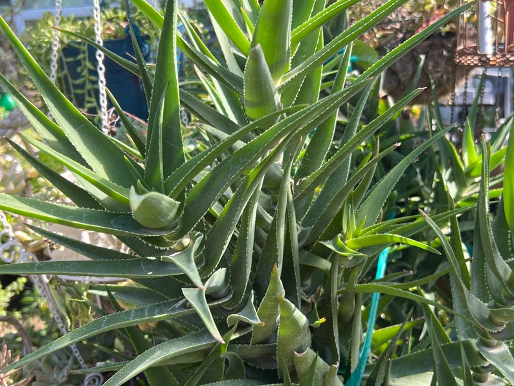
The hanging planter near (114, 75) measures 0.9 feet across.
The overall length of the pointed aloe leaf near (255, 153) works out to 0.9 feet.
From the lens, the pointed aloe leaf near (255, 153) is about 2.8 feet away.
